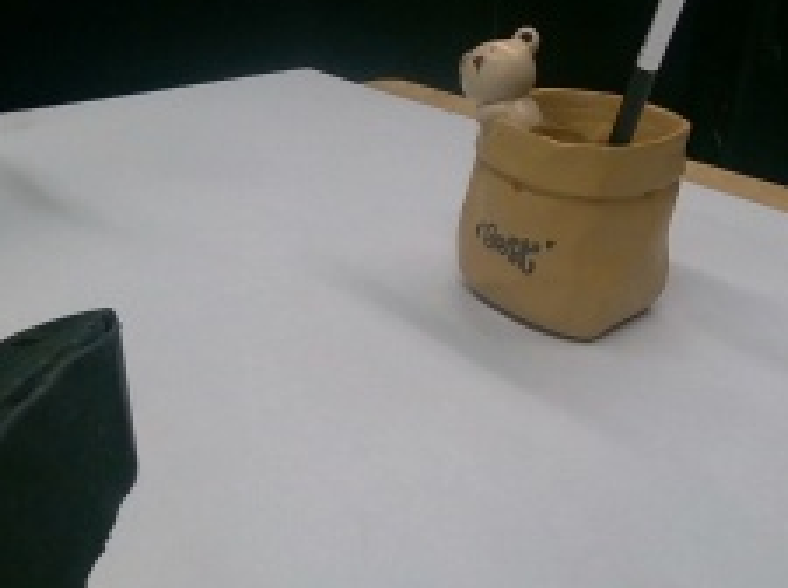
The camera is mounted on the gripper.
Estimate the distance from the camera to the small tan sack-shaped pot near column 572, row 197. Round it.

around 0.26 meters

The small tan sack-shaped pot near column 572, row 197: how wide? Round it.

around 0.08 meters

